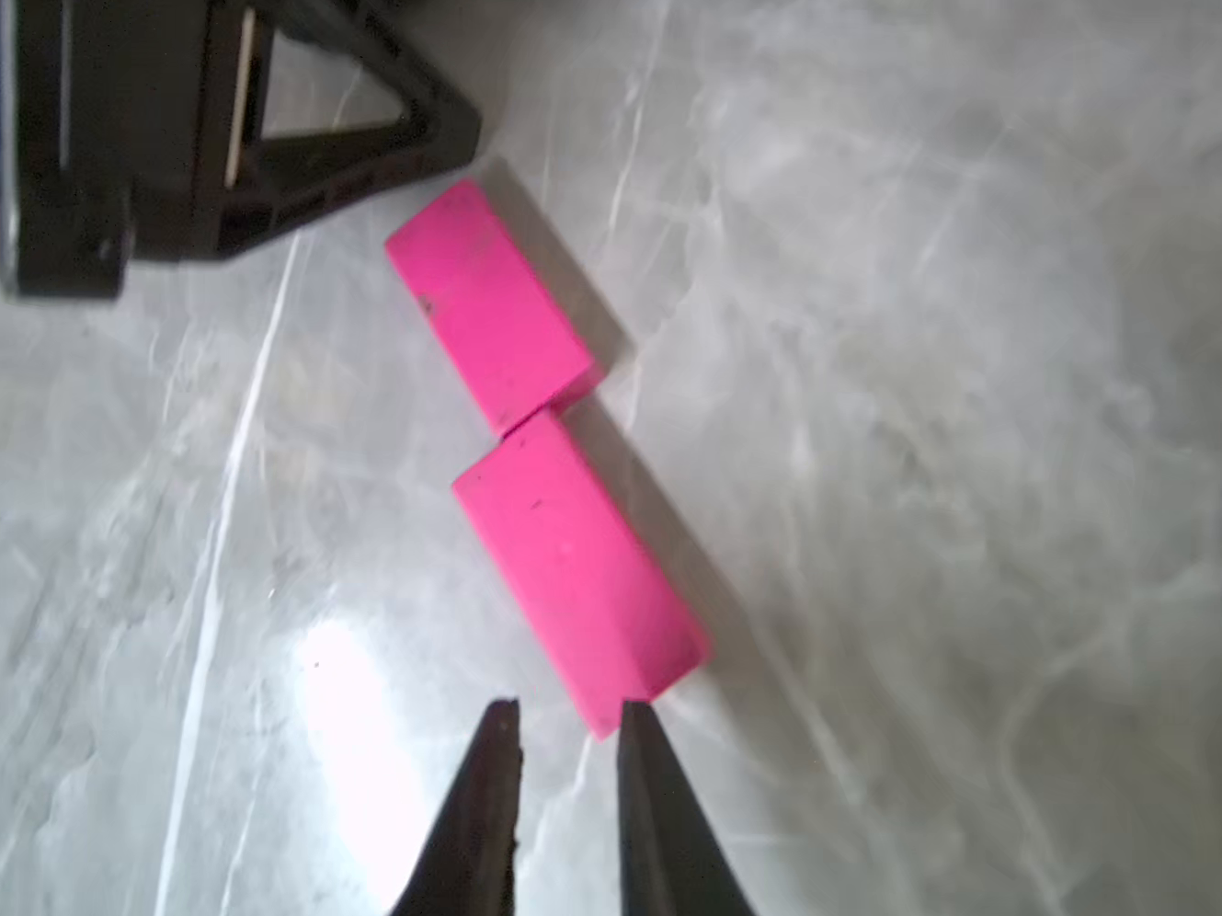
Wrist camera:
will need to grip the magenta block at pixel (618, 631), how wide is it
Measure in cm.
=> 3 centimetres
